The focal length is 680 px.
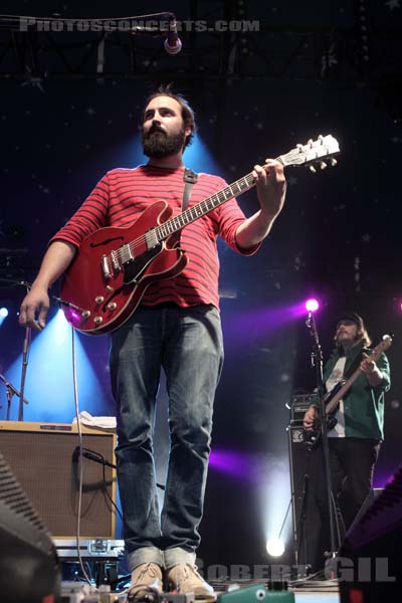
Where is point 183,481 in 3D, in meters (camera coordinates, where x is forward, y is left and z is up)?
(2.56, 0.07, -0.68)

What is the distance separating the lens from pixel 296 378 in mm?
9453

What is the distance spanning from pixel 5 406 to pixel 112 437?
5753mm

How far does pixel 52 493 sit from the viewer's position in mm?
4504

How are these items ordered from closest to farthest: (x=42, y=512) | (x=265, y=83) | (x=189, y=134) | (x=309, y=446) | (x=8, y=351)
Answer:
(x=189, y=134) < (x=42, y=512) < (x=309, y=446) < (x=265, y=83) < (x=8, y=351)

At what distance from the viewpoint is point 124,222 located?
300 centimetres

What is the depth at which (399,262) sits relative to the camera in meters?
9.32

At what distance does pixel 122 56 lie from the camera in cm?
836

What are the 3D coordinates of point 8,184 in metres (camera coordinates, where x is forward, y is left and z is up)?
(9.84, 2.78, 1.69)

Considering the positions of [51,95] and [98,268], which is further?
[51,95]

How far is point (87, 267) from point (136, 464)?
0.87 meters

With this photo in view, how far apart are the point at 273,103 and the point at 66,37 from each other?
270 cm

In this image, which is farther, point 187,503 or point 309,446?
point 309,446

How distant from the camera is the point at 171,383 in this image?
2689 mm

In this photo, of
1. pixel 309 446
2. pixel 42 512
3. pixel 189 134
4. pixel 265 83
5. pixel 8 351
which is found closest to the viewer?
pixel 189 134

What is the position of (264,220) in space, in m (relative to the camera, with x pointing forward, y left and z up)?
(2.74, -0.26, 0.32)

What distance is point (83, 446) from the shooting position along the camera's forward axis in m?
4.77

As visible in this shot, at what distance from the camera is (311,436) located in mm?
6512

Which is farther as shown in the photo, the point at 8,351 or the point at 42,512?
the point at 8,351

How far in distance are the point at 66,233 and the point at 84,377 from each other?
759 centimetres

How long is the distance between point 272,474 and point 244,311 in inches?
93.2

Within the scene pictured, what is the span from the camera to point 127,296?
2754 mm

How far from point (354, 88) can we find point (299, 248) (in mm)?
2663
